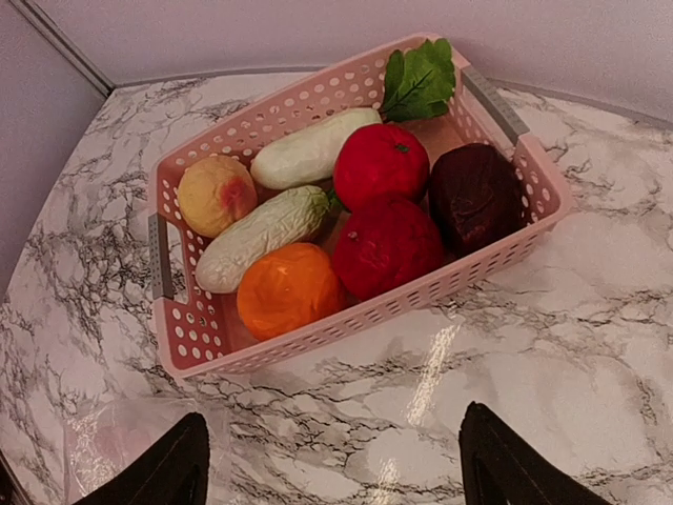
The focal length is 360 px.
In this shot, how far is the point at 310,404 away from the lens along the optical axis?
270mm

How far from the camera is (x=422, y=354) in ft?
0.853

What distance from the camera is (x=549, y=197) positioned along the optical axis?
202mm

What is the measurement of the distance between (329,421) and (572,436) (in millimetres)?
188

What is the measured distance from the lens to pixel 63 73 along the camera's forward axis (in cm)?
56.5

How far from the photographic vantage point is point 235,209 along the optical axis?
0.971 feet

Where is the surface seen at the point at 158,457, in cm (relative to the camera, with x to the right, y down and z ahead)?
(-3.8, 4.6, 6.6)

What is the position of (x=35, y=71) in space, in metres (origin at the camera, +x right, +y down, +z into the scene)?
(-0.593, -0.361, 0.505)

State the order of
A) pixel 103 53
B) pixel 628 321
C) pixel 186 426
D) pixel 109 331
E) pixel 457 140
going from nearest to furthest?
pixel 186 426 → pixel 628 321 → pixel 457 140 → pixel 109 331 → pixel 103 53

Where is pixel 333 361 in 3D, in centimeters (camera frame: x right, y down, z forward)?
(0.5, 8.9, 27.9)

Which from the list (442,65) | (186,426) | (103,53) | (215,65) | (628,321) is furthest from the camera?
(103,53)

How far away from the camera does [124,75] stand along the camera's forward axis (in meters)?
0.614

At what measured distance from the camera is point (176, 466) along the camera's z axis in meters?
0.069

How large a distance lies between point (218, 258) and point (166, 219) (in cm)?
6.5

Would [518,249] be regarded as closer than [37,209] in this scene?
Yes

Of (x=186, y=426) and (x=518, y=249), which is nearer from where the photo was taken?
(x=186, y=426)

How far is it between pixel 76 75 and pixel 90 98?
66 mm

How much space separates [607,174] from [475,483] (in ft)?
1.030

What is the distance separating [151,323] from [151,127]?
31.5 centimetres

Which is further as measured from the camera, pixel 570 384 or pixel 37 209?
pixel 37 209

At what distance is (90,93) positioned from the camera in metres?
0.638

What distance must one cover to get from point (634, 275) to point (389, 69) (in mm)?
277

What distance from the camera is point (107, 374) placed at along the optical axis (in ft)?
1.128
